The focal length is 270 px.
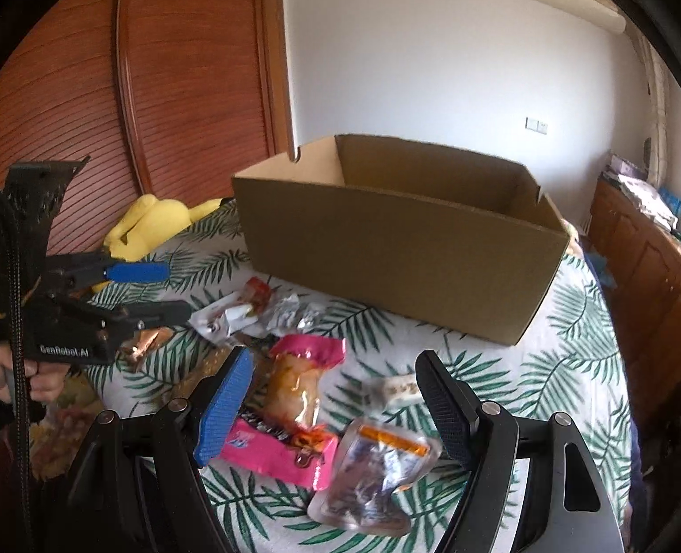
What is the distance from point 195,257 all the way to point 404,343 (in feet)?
1.02

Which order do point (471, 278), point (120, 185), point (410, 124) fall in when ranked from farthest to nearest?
point (410, 124) → point (120, 185) → point (471, 278)

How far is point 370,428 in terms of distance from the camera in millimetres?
169

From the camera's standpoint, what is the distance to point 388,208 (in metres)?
0.19

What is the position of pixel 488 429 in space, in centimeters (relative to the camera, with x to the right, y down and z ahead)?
(4.5, 4.6, 6.3)

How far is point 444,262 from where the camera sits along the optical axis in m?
0.20

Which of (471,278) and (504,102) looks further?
(504,102)

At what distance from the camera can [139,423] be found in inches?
2.29

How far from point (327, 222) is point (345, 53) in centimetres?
213.5

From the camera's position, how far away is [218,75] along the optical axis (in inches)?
31.37

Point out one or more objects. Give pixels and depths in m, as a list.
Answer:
- orange strip [394,441]: 0.155 m
- orange-brown snack [297,384]: 0.169 m

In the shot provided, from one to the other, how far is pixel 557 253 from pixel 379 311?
0.568ft

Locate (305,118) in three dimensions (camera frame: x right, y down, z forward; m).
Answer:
(-0.297, -1.362, 2.051)

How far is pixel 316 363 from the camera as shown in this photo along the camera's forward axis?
0.636ft

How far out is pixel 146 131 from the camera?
63.2 cm

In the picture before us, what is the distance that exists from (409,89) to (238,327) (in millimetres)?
2024

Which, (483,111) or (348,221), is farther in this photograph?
(483,111)

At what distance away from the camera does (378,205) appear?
19.5cm
